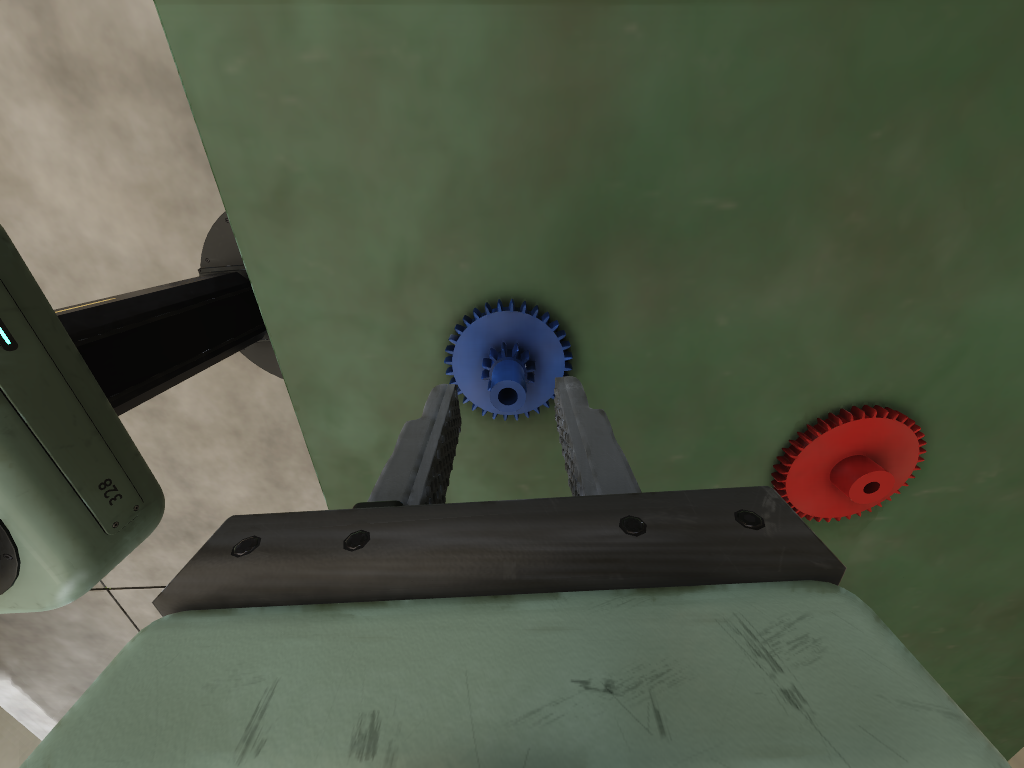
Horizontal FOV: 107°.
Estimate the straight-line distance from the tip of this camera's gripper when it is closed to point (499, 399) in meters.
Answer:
0.006

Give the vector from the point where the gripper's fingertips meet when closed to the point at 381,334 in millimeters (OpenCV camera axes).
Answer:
(-66, -33, 34)

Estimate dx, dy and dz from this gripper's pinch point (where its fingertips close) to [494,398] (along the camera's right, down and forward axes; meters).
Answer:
(-0.006, -0.001, 0.003)

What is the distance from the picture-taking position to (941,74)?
0.151 metres

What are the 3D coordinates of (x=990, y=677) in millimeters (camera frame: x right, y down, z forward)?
(426, 261, 335)

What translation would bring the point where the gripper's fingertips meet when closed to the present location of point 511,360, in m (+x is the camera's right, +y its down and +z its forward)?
(0.002, -0.019, 0.020)

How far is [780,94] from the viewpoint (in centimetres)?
15.4

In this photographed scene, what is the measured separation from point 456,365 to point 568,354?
59mm

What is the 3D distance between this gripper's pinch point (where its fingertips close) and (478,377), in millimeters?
41

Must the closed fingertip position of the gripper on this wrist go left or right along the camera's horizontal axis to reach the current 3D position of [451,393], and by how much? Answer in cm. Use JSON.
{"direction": "left", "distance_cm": 2.2}

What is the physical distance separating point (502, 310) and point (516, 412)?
5.8 centimetres

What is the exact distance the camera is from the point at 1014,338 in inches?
7.83

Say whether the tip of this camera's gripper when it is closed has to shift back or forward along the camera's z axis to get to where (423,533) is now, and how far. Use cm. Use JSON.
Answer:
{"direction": "back", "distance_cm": 9.4}

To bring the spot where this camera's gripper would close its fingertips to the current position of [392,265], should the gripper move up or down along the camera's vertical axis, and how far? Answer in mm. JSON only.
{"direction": "up", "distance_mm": 65}

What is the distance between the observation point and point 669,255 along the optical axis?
181 mm

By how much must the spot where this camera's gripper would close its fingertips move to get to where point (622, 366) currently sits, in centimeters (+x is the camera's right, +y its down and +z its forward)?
(6.3, -1.7, 4.2)

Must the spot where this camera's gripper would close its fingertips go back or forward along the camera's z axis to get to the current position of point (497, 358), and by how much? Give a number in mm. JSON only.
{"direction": "forward", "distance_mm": 22}

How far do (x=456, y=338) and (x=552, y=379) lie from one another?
55 millimetres

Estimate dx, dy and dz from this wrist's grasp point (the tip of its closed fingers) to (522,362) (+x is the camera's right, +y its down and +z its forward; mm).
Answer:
(7, -18, 21)

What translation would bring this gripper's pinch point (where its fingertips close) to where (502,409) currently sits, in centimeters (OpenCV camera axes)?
(-0.2, 0.4, 0.5)
